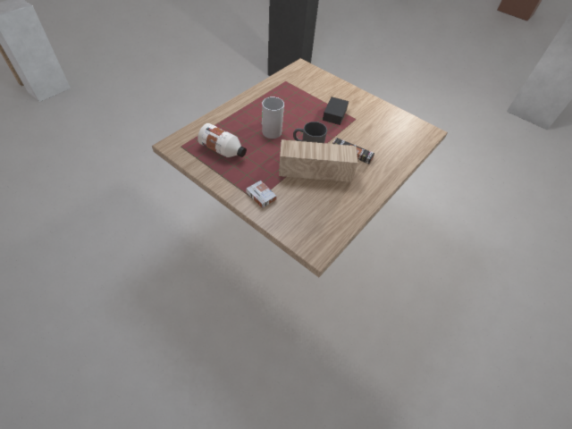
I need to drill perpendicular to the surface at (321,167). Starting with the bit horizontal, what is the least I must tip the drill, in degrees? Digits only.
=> 0
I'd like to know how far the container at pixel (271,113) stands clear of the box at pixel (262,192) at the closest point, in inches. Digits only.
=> 7.8
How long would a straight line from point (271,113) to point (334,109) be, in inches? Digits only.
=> 9.9
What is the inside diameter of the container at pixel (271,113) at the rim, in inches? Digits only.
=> 2.5
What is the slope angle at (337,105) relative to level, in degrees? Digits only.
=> 0
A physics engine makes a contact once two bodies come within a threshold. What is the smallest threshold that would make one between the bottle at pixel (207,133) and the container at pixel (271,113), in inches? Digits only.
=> 4.0
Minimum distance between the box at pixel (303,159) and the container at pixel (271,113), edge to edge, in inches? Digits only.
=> 3.7
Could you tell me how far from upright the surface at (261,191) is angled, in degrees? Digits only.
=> 90
